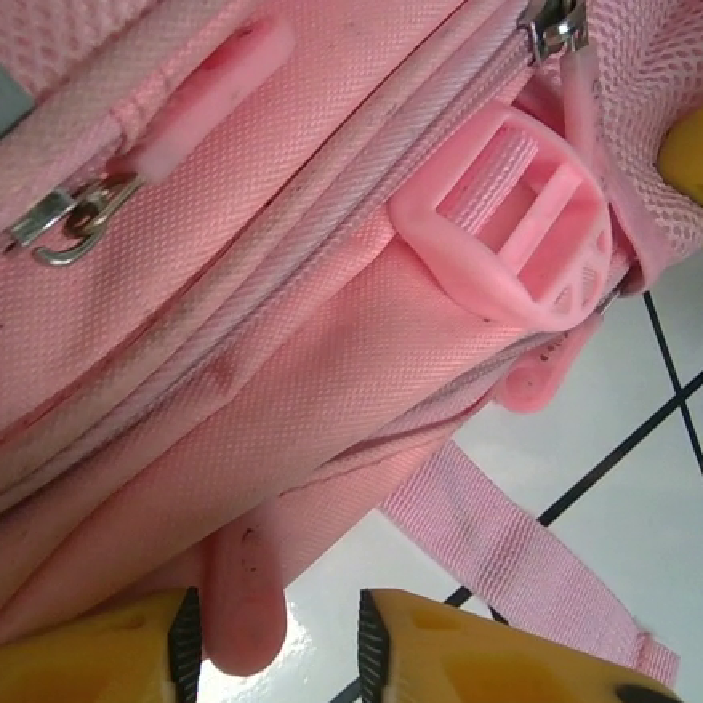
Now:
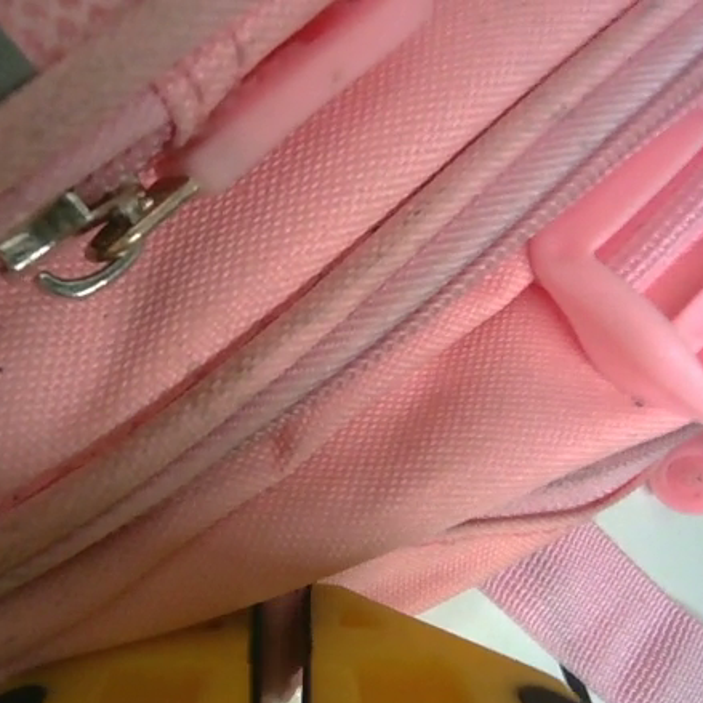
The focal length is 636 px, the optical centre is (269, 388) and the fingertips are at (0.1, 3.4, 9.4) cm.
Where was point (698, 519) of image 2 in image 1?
[532, 417]
